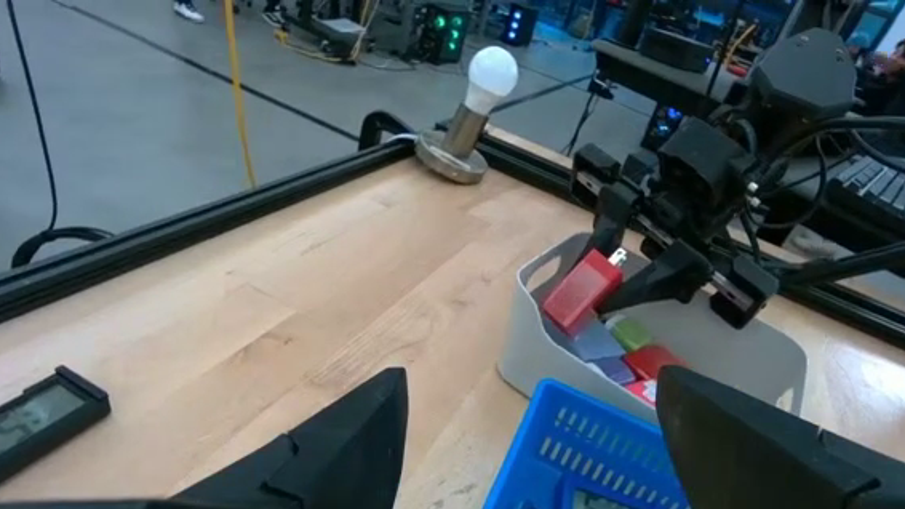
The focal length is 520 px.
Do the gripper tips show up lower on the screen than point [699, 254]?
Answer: Yes.
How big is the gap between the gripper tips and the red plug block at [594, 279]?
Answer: About 26.7 centimetres straight-line.
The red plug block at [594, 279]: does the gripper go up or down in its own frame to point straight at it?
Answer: The gripper should go down.
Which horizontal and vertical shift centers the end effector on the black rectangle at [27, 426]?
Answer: Approximately 23.1 centimetres left and 9.0 centimetres down.
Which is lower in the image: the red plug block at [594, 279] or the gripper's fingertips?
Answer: The gripper's fingertips are lower in the image.
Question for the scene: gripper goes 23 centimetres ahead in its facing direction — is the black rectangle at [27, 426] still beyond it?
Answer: no
